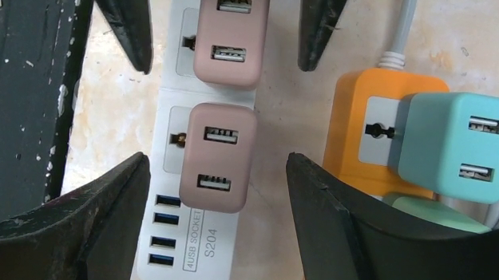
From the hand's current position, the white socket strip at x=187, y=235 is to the left.
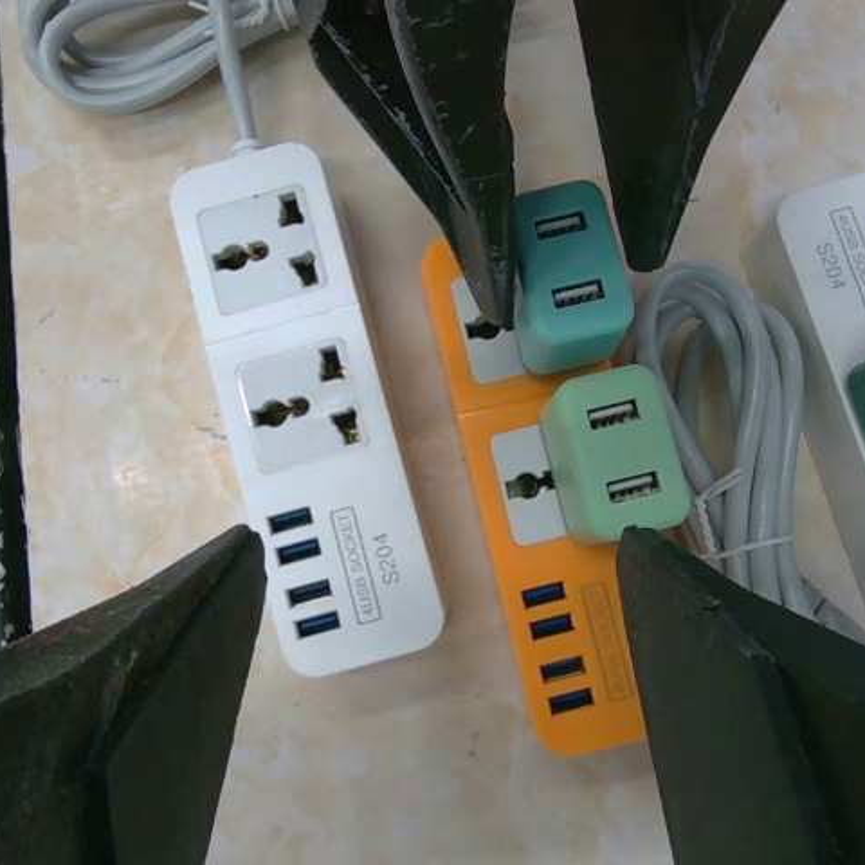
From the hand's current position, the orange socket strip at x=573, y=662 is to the right.
